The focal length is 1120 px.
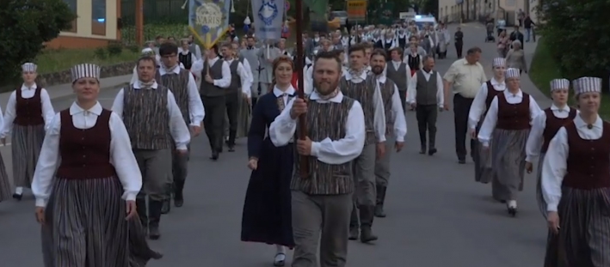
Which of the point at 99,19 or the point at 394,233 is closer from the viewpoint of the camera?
the point at 394,233

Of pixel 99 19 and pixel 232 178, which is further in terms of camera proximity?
pixel 99 19

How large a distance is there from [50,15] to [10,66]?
5.74ft

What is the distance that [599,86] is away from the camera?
293 inches

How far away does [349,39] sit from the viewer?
40.7 meters

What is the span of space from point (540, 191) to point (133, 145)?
13.3 feet

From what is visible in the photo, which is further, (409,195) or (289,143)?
(409,195)

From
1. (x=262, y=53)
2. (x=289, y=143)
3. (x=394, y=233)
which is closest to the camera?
(x=289, y=143)

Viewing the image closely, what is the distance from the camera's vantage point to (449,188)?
48.1ft

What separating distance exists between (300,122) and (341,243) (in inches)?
35.8

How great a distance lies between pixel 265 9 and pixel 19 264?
12460 millimetres

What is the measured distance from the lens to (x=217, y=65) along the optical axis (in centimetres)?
1808

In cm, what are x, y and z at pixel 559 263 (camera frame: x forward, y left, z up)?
(745, -169, -87)

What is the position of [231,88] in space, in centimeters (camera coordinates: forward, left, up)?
(1916, 125, 76)

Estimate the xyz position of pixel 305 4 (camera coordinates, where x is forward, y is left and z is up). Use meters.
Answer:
(6.19, 0.00, 0.71)

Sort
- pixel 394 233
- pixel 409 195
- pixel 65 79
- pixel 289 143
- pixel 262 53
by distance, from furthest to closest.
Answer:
1. pixel 65 79
2. pixel 262 53
3. pixel 409 195
4. pixel 394 233
5. pixel 289 143

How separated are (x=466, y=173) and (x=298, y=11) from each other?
1069 centimetres

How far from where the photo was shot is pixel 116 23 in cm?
4358

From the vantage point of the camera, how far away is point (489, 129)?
40.9ft

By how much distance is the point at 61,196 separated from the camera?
278 inches

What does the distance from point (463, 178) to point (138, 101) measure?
661cm

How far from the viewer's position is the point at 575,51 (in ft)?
99.1

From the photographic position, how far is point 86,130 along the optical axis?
704 cm
